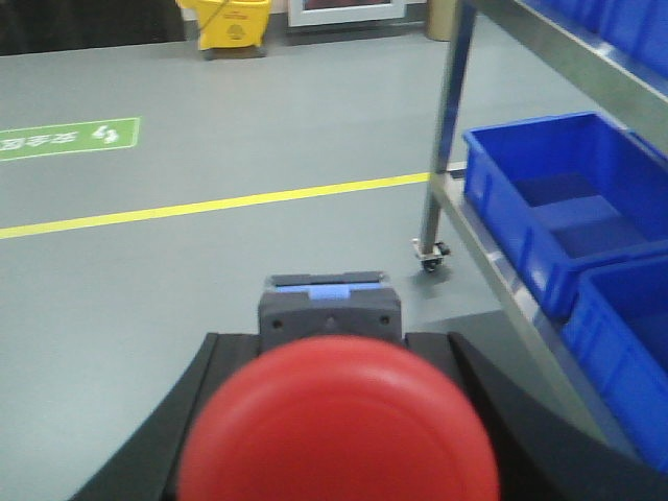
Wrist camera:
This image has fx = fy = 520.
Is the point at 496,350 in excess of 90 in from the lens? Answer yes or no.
no

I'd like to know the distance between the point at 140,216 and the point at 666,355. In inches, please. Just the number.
63.3

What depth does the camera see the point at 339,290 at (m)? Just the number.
0.117

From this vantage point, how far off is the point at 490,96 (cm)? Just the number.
258.0

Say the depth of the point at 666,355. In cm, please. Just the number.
89.0

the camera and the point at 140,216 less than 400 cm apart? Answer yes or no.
yes

